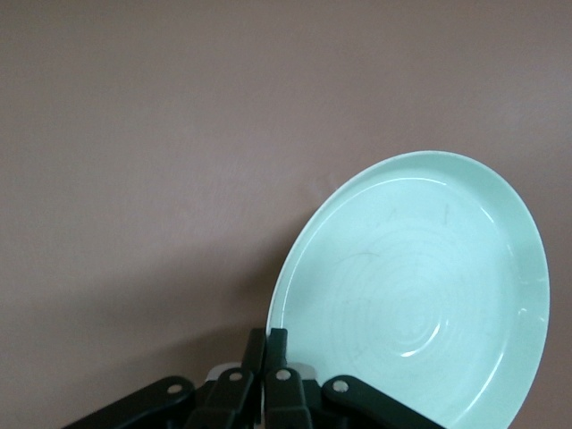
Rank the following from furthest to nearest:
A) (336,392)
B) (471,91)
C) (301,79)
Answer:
(471,91) → (301,79) → (336,392)

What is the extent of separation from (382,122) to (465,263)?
124 millimetres

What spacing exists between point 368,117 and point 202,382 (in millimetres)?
221

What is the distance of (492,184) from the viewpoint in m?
0.177

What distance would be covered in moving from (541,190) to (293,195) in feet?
0.696

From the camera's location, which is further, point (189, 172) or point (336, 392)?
point (189, 172)

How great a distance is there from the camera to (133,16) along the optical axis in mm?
232

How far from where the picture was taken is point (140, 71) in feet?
0.757

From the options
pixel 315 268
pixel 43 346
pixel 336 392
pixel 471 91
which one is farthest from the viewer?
pixel 471 91

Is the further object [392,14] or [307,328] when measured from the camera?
[392,14]

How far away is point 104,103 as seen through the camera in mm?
225

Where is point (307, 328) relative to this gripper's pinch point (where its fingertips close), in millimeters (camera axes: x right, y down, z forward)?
(20, -9, 3)

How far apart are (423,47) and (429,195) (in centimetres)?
16.1

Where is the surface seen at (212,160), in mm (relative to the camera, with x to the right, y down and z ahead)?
(-52, -40, 237)

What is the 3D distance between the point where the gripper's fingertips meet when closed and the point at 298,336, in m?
0.016

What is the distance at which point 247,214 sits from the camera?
239 mm

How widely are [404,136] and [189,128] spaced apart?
0.159 m

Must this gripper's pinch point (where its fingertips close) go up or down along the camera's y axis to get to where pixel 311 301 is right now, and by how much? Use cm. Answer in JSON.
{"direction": "up", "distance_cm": 2.2}

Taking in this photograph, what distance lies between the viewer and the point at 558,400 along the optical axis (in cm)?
27.6

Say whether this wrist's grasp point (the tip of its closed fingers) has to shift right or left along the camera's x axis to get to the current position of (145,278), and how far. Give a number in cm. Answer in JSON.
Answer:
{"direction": "left", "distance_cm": 8.3}

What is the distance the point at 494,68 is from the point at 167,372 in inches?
13.48

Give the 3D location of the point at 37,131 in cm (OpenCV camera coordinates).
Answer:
(-15.8, -5.5, 21.6)

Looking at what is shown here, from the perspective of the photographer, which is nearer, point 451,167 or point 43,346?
point 451,167

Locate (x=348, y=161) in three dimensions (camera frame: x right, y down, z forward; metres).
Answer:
(0.044, -0.042, 0.256)

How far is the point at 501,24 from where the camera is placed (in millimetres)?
291

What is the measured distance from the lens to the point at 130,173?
226 millimetres

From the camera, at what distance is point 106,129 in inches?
8.84
